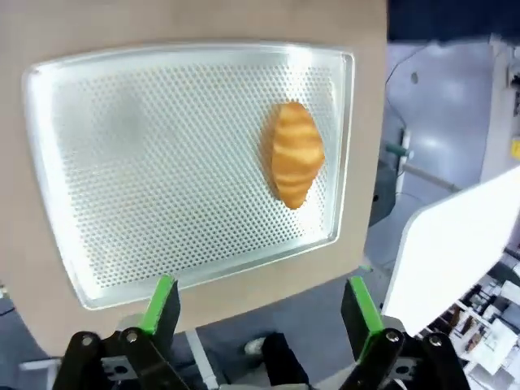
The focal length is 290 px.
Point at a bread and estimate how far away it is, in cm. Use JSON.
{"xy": [293, 155], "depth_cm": 34.2}
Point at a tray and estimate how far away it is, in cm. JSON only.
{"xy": [122, 162], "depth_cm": 29.9}
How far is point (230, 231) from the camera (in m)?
0.394
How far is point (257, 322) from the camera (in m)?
1.851
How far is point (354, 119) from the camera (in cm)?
41.8
